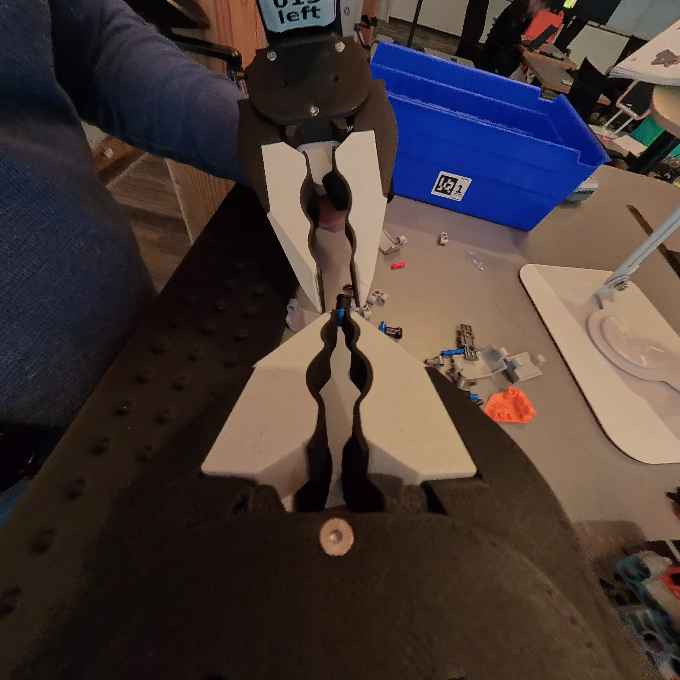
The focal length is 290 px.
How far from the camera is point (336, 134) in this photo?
175 millimetres

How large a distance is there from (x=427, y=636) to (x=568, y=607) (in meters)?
0.022

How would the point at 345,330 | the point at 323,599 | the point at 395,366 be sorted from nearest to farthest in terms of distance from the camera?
the point at 323,599, the point at 395,366, the point at 345,330

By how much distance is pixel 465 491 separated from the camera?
60 mm

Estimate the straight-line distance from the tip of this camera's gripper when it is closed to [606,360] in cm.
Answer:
29.5

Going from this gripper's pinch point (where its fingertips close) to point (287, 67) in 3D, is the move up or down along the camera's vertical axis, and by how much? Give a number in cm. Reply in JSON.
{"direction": "up", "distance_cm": 14.4}

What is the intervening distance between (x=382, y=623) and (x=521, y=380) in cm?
26.1

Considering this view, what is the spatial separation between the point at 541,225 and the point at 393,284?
283mm

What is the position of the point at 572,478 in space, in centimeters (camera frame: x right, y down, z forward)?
(17.5, 10.4, 21.5)

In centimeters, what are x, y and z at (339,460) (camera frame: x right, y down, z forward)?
(0.0, 8.2, 19.4)

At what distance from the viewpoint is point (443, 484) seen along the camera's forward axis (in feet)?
0.202

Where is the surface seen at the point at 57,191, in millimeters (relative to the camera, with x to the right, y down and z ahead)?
(-152, -80, 154)

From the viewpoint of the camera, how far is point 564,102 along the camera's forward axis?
0.395 metres

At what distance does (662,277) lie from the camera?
38.8cm

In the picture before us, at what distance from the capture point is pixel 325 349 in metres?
0.103

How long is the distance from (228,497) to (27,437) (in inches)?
6.98

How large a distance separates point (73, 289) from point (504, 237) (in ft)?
1.443

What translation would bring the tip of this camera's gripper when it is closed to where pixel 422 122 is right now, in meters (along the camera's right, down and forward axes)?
(0.088, -0.219, 0.155)

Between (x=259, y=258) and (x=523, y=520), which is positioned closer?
(x=523, y=520)

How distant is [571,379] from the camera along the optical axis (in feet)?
0.875

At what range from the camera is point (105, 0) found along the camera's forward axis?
0.234m

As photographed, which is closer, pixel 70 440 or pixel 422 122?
pixel 70 440

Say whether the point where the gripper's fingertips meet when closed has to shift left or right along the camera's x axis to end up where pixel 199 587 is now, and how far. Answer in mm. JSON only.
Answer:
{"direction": "left", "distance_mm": 22}

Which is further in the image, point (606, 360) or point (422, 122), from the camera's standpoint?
point (422, 122)

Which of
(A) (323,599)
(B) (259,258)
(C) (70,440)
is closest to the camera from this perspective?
(A) (323,599)

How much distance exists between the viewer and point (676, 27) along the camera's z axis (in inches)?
9.39

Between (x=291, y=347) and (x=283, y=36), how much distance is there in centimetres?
18.9
